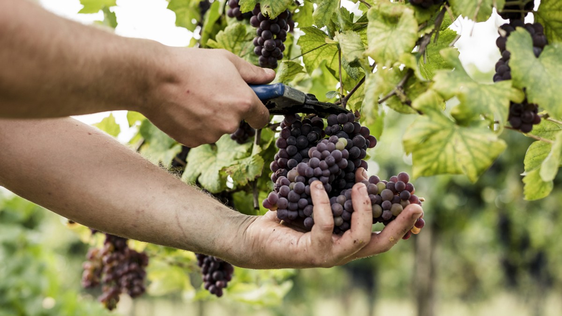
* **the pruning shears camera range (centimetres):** 76.7
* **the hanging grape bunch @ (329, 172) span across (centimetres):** 12.1
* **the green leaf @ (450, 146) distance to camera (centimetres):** 62.0
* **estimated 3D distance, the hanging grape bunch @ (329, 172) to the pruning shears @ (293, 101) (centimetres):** 9.3
